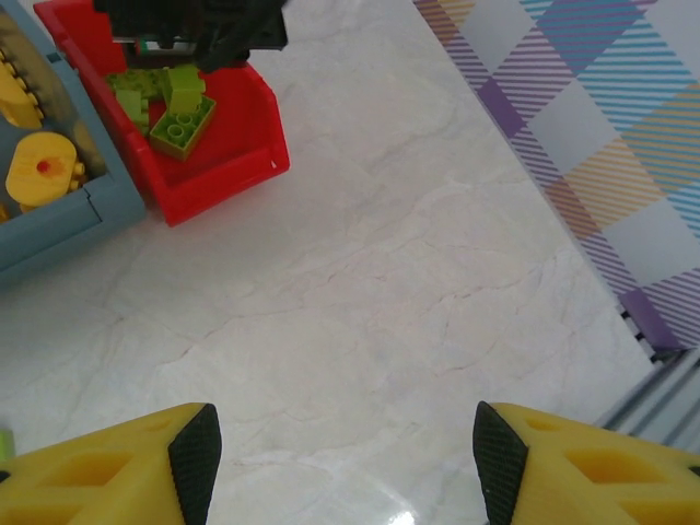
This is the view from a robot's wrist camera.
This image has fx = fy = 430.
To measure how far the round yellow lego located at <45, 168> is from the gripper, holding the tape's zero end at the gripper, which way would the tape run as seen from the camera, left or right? left
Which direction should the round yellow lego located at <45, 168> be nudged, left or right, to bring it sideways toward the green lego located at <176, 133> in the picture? right
